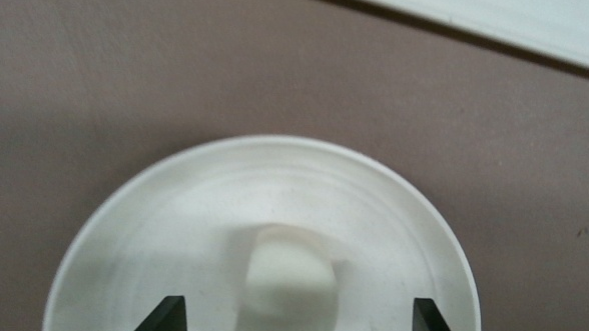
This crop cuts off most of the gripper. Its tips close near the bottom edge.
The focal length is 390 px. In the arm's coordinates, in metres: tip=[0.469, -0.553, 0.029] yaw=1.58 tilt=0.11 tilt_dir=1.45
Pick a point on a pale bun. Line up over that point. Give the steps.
Pale bun: at (285, 291)
Where the gripper would land: (297, 298)
Offset right in the image ≈ -0.005 m
Offset up in the image ≈ 0.004 m
Image right, in the arm's axes = (cos(yaw), sin(yaw)) = (cos(1.58), sin(1.58)) = (-0.009, 1.000)
Image up, in the arm's axes = (-sin(yaw), cos(yaw)) = (-1.000, -0.009)
Move = offset right · image right + offset up · image up = -0.005 · (-0.009, 1.000) + 0.004 · (-1.000, -0.009) = (-0.004, -0.005) m
Goal = tip + move = (0.469, -0.553) + (-0.004, -0.005) = (0.465, -0.558) m
Distance to move = √((-0.004)² + (-0.005)²) = 0.006 m
Lined up to begin with (within 0.02 m)? 0.006 < 0.02, so yes
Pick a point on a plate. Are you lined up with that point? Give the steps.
Plate: at (251, 149)
Where the gripper would land: (297, 298)
Offset right in the image ≈ -0.018 m
Offset up in the image ≈ 0.072 m
Image right, in the arm's axes = (cos(yaw), sin(yaw)) = (cos(1.58), sin(1.58)) = (-0.009, 1.000)
Image up, in the arm's axes = (-sin(yaw), cos(yaw)) = (-1.000, -0.009)
Move = offset right · image right + offset up · image up = -0.018 · (-0.009, 1.000) + 0.072 · (-1.000, -0.009) = (-0.072, -0.019) m
Goal = tip + move = (0.469, -0.553) + (-0.072, -0.019) = (0.397, -0.572) m
Distance to move = √((-0.072)² + (-0.019)²) = 0.074 m
Lined up (within 0.02 m)? 0.074 ≥ 0.02, so no
